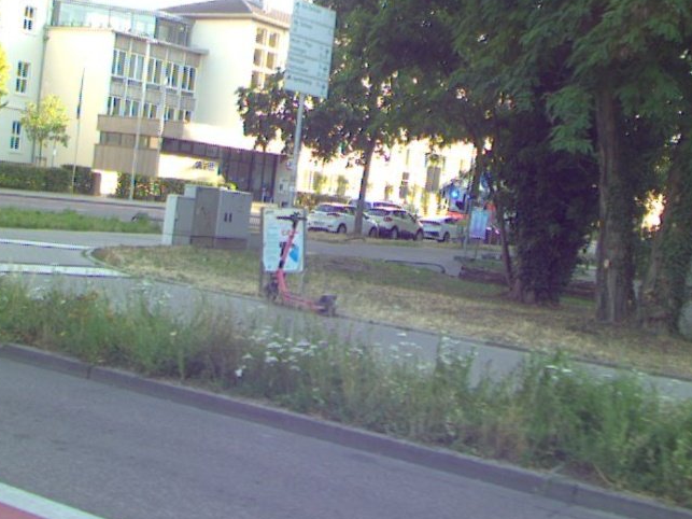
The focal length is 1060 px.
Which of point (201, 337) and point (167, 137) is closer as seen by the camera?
point (201, 337)

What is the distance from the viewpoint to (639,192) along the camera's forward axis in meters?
21.5

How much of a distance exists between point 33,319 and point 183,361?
202 centimetres

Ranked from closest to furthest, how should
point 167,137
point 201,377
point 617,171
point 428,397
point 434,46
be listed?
1. point 428,397
2. point 201,377
3. point 617,171
4. point 434,46
5. point 167,137

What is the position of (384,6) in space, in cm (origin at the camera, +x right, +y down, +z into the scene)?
(71, -466, 2026)

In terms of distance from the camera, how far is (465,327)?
13.9 meters

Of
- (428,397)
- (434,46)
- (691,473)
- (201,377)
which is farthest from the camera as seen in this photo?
(434,46)

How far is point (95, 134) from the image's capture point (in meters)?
73.3

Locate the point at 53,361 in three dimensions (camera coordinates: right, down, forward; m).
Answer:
(-2.59, 0.86, 9.25)

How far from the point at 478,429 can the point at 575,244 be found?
1479 cm

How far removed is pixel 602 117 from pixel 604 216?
1.57 meters

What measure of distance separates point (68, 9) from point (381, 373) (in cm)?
7397

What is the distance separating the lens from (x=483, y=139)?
22.4 meters

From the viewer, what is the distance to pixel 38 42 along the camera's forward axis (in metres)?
75.1

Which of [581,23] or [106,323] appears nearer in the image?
[106,323]

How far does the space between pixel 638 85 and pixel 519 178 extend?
22.4 ft

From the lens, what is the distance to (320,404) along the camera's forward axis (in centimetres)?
825

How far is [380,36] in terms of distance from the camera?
19.7 meters

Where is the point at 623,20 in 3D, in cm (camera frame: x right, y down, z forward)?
(345, -287, 1351)

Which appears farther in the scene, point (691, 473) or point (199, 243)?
point (199, 243)

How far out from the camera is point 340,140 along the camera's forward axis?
1495 inches

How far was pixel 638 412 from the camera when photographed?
756cm

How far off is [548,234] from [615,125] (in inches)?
171
